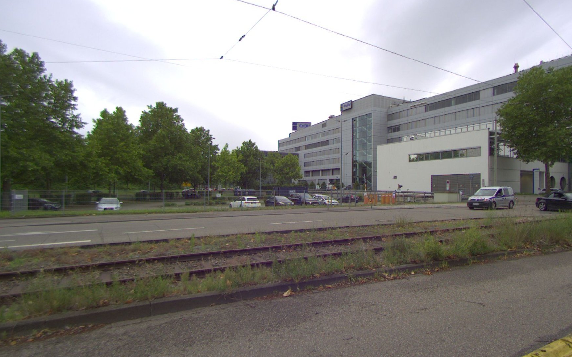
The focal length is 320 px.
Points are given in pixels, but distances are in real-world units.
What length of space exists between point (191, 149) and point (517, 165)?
5762cm

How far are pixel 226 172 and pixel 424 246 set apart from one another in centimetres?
5771

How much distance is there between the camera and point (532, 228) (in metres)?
8.66

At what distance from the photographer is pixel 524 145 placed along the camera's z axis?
144ft

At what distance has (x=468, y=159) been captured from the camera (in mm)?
50530

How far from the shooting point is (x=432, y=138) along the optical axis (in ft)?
185

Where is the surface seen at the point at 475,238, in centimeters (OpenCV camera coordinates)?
(441, 135, 744)

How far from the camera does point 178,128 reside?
5987cm

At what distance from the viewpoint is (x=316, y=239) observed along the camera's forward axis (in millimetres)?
9230

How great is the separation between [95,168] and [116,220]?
3296 cm

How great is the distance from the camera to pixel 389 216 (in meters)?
17.0

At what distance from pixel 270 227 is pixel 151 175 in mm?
49808

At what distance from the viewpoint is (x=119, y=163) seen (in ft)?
152

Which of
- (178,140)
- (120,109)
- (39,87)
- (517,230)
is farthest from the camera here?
(178,140)

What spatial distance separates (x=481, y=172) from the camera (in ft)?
159

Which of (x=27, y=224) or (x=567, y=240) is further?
(x=27, y=224)

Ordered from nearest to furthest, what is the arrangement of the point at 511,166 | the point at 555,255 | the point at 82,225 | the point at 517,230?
1. the point at 555,255
2. the point at 517,230
3. the point at 82,225
4. the point at 511,166

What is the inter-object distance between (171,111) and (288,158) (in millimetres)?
24781

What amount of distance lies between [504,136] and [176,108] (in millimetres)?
54520

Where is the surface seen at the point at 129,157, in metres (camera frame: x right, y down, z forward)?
(-21.86, -2.74, 45.92)

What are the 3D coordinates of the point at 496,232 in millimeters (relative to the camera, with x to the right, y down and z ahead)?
(5501, 1349, 8310)

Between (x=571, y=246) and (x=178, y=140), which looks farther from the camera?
(x=178, y=140)

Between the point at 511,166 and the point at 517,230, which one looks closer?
the point at 517,230
